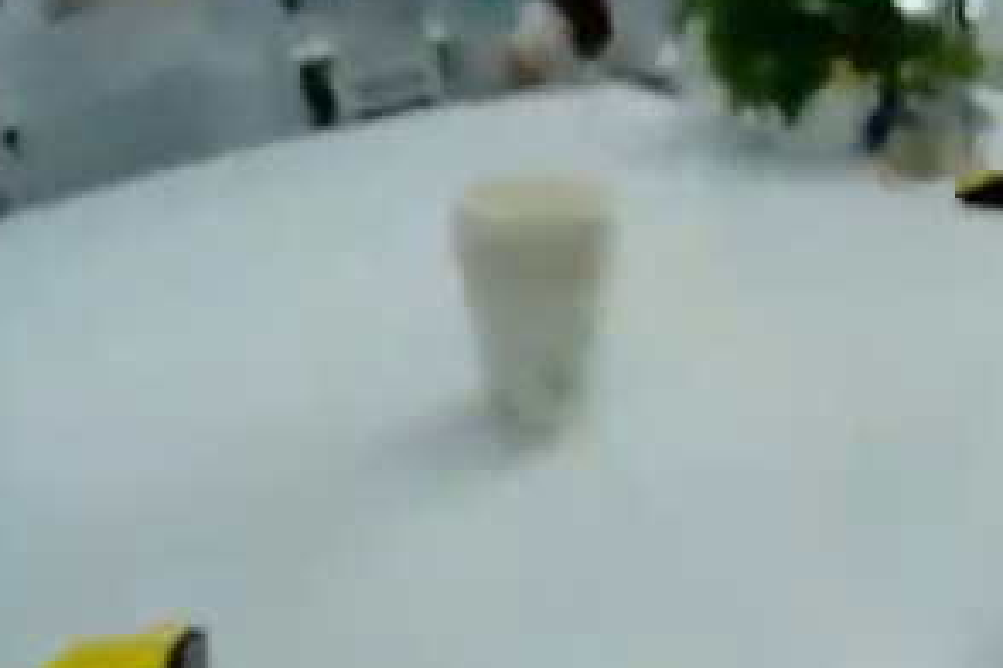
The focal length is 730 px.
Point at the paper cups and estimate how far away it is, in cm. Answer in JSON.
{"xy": [533, 291], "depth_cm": 30.6}
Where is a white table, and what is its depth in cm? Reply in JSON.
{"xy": [452, 649], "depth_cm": 23.9}
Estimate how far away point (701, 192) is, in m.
0.73
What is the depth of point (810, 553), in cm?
28.0
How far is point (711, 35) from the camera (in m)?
0.85
